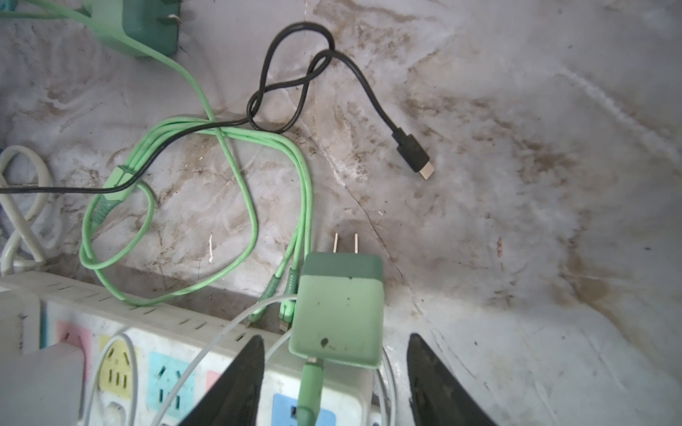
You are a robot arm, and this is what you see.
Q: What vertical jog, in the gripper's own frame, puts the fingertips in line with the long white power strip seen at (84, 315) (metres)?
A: 0.041 metres down
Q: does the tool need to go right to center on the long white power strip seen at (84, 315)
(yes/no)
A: no
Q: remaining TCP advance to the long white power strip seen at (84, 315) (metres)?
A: 0.049 metres
